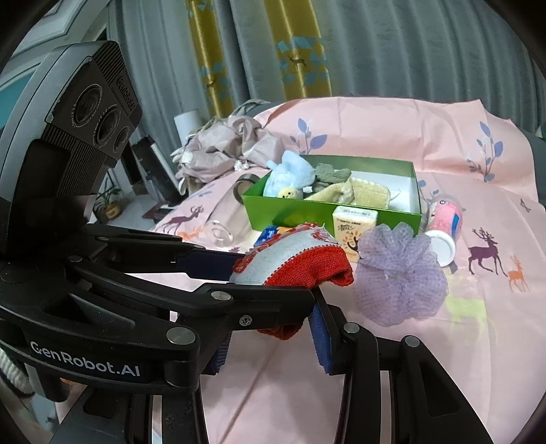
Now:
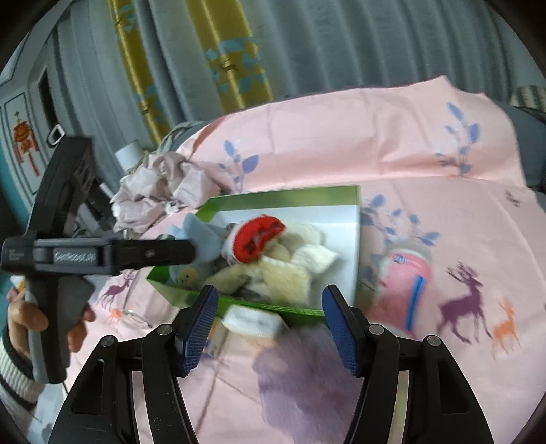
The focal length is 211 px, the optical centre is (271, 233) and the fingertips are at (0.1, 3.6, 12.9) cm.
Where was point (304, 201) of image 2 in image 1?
[370, 168]
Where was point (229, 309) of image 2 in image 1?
[337, 207]
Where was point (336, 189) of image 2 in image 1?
[395, 162]
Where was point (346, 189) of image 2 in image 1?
[404, 163]
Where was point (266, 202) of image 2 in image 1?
[340, 164]
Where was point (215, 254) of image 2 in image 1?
[309, 181]
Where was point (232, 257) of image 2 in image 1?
[329, 180]
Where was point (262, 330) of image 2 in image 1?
[366, 218]
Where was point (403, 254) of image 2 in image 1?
[446, 201]
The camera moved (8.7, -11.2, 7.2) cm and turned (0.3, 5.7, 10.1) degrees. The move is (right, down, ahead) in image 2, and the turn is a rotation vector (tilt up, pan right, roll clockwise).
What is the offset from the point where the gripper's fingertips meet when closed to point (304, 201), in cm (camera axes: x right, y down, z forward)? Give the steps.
Match in image 1: (370, 168)
Lens distortion: too large to triangulate
Depth by eye ≈ 32.5 cm
Right of the camera ≈ 5.3 cm
Down from the camera ≈ -5.1 cm
Offset = (right, down, depth) − fingertips = (5.3, -5.1, 32.5) − (0.1, 3.6, 12.9) = (5.2, -8.7, 19.6) cm
Between the fingers? no
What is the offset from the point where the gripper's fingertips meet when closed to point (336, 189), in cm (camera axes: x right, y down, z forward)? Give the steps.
Match in image 1: (395, 162)
Lens distortion: too large to triangulate
Depth by eye ≈ 29.2 cm
Right of the camera ≈ 9.5 cm
Down from the camera ≈ -6.5 cm
Offset = (right, down, depth) − fingertips = (9.5, -6.5, 29.2) − (0.1, 3.6, 12.9) = (9.4, -10.1, 16.3) cm
Between the fingers? no
